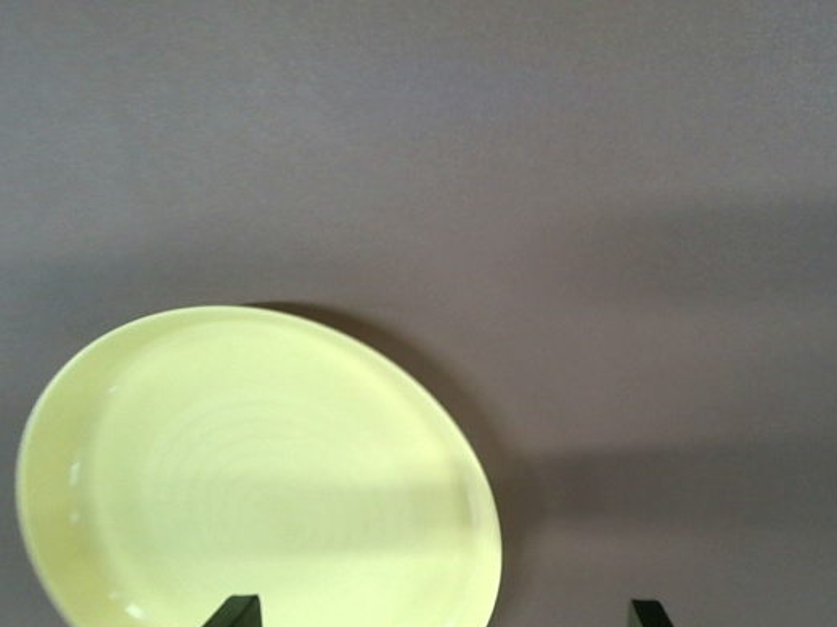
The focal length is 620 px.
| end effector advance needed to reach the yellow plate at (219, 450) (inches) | 3.1 |
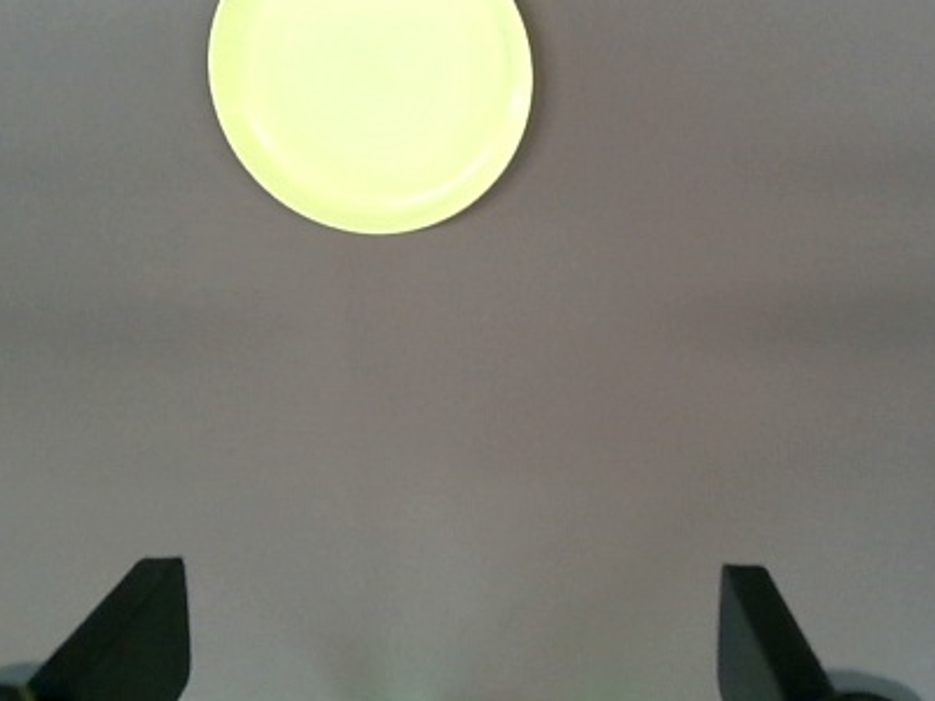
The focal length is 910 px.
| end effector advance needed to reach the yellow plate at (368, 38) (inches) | 14.8 |
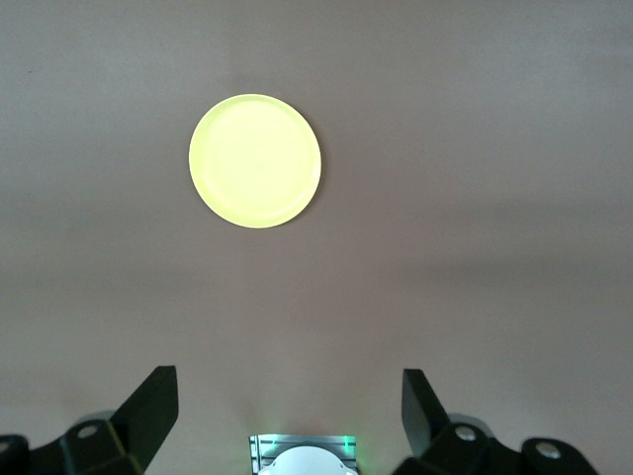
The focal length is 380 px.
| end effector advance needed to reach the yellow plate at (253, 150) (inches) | 15.7 |
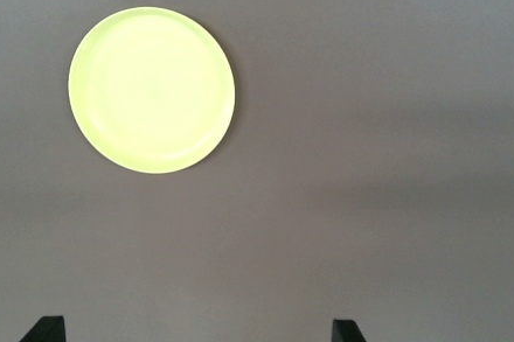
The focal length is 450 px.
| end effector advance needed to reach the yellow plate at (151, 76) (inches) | 14.3 |
